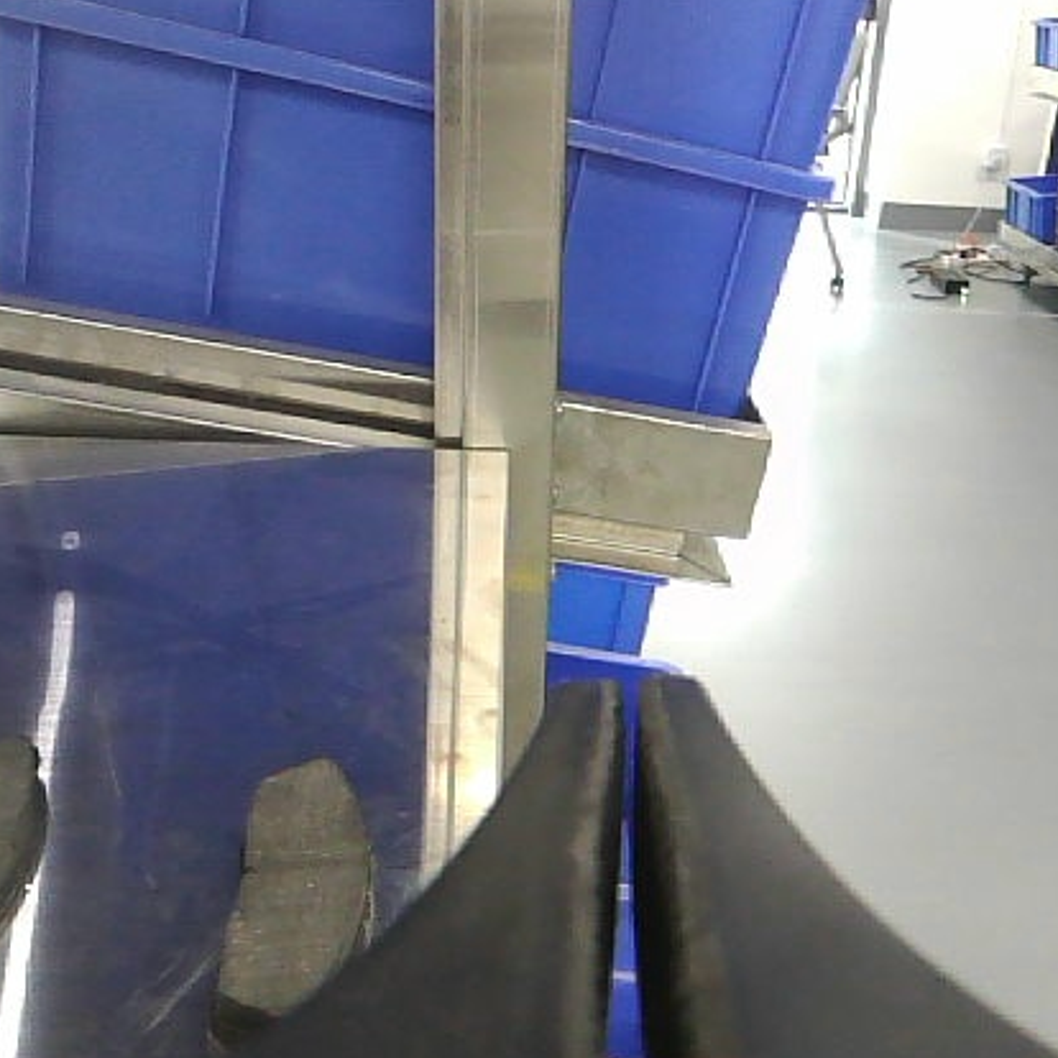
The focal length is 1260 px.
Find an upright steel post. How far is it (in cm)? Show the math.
Pixel: (504, 269)
Edge pixels: (432, 380), (555, 381)
Size in pixels = sqrt((555 - 432)^2 + (381 - 380)^2) = 123 px
Actual size ≈ 6.4 cm
Distance from the camera = focal length * actual size / size in pixels = 1260 * 6.4 / 123 = 65.6 cm
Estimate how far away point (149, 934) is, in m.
0.333
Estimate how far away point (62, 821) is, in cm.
37.1
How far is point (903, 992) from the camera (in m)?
0.068
